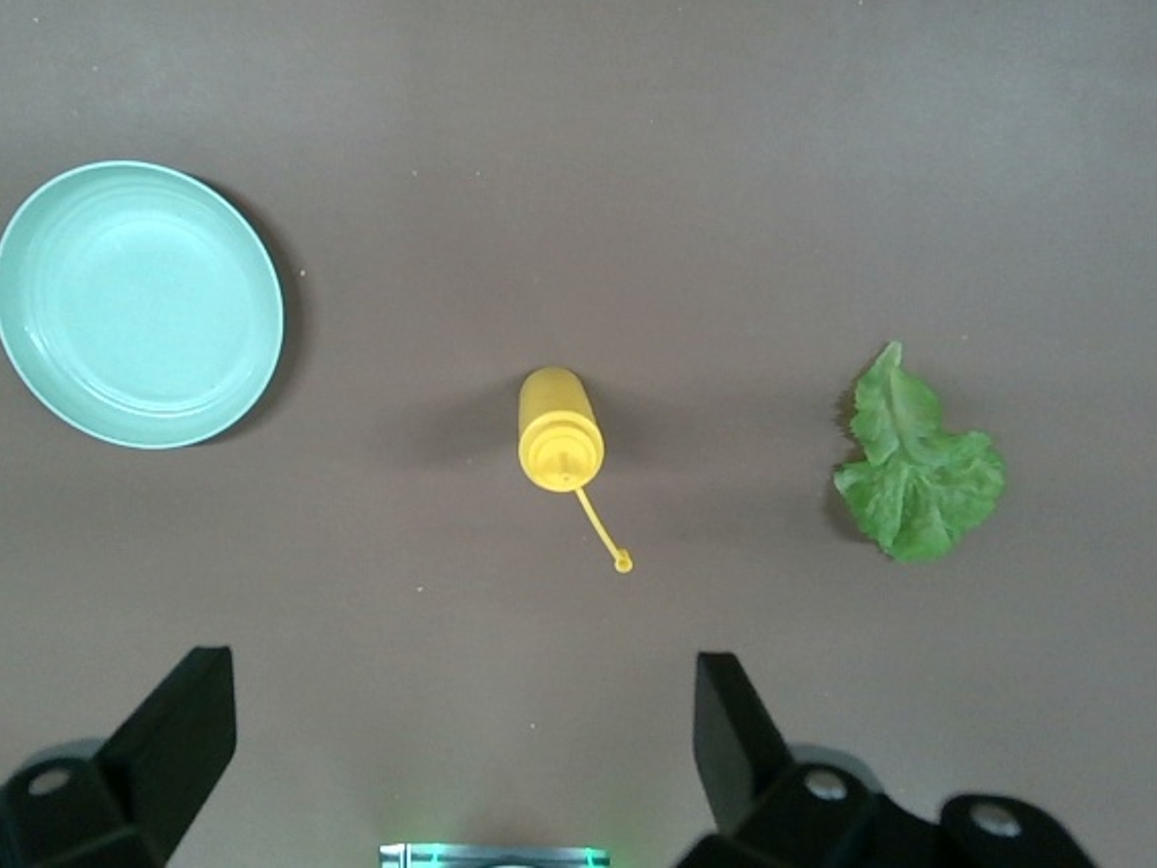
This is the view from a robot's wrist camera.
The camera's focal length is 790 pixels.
1. Suppose I mirror this picture across its horizontal axis. Would the green lettuce leaf then appear on the left or right?
Right
2. After mirroring the image top-to-bottom, is the mint-green plate at [137, 287] on the right or left side?
Left
